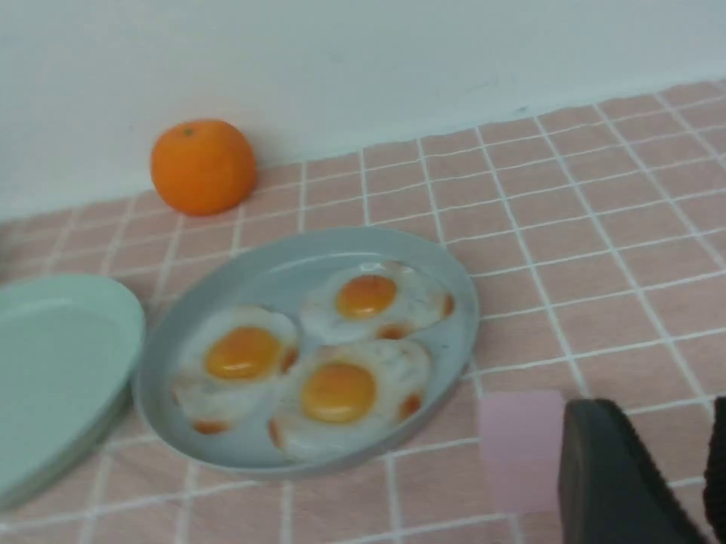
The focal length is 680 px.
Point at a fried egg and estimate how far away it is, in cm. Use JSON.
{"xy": [241, 346], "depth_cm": 37.9}
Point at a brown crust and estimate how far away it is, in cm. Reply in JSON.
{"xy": [208, 428], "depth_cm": 34.4}
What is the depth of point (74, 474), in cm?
34.5
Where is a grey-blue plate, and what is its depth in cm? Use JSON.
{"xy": [268, 278], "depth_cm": 43.2}
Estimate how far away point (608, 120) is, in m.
0.52
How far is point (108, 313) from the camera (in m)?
0.43
